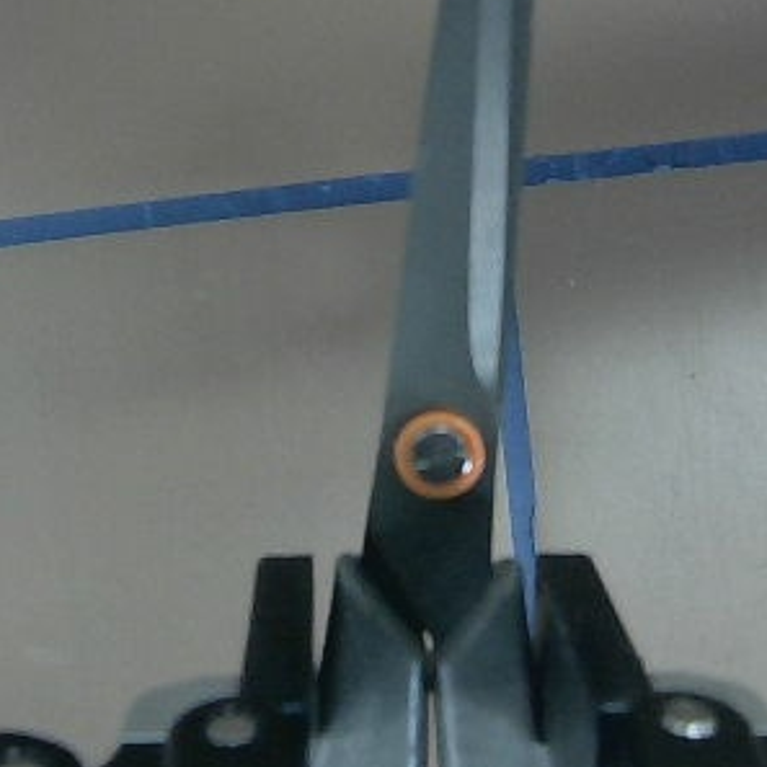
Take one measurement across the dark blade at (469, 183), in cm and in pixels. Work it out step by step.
Physical size ≈ 1.2 cm
Edges: (414, 179), (517, 187)
Size in pixels = sqrt((517 - 414)^2 + (187 - 179)^2) = 103 px
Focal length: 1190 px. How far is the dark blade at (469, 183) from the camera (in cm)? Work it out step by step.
Depth = focal length * physical size / size in pixels = 1190 * 1.2 / 103 = 13.9 cm
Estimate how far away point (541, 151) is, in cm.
41.7
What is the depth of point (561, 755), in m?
0.138
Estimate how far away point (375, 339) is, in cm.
42.7
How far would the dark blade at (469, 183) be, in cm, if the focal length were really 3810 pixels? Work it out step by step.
Depth = focal length * physical size / size in pixels = 3810 * 1.2 / 103 = 44.4 cm
